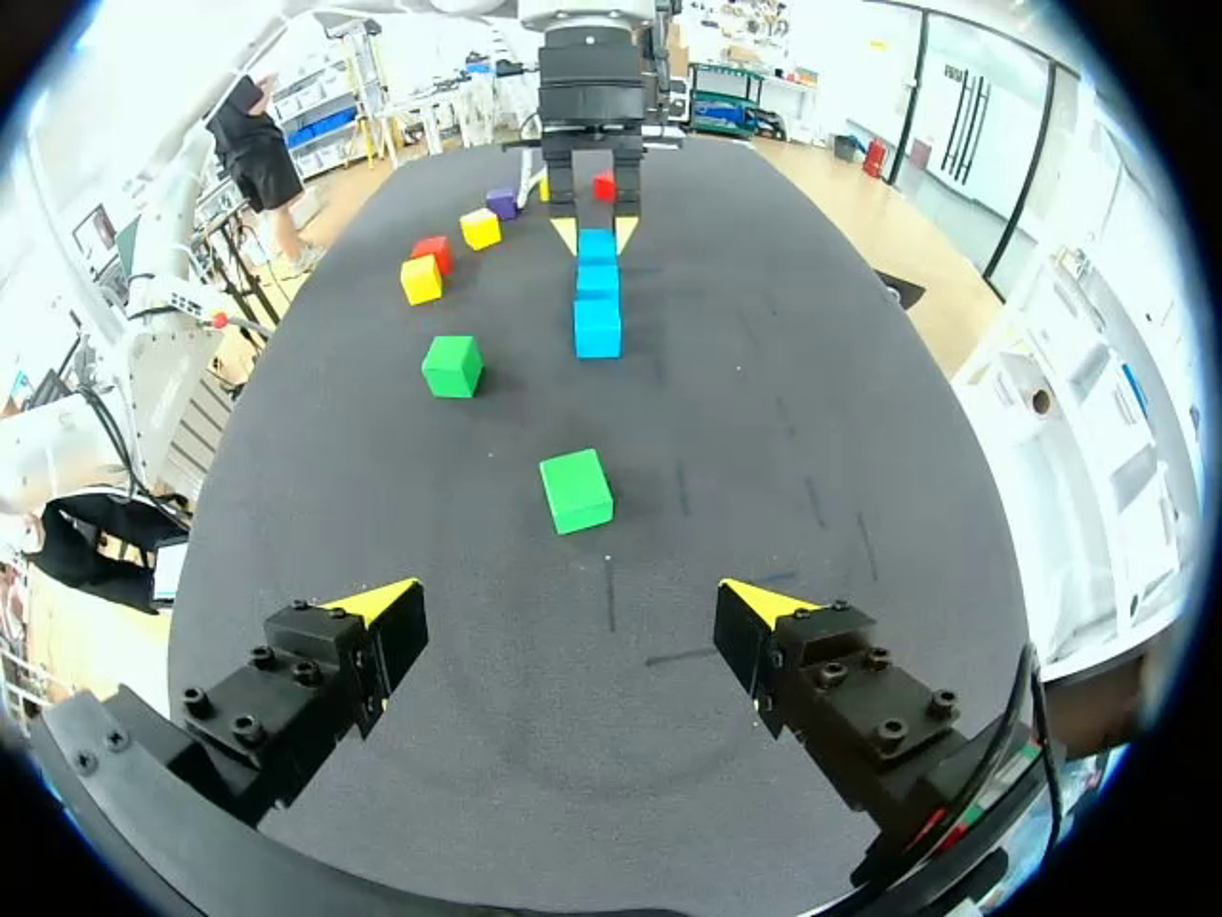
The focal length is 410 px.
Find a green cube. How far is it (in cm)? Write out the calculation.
Position in the image: (575, 482)
Endpoints: (568, 455), (587, 527)
Apparent size = sqrt((587 - 568)^2 + (527 - 455)^2) = 74 px
Real size: about 3.8 cm
Distance = focal length * real size / apparent size = 410 * 3.8 / 74 = 21.1 cm
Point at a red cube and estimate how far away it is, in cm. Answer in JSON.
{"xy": [434, 247], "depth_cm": 32.6}
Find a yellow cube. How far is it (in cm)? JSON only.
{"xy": [482, 228], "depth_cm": 35.3}
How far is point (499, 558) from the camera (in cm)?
20.7
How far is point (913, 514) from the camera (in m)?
0.205
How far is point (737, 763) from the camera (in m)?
0.143
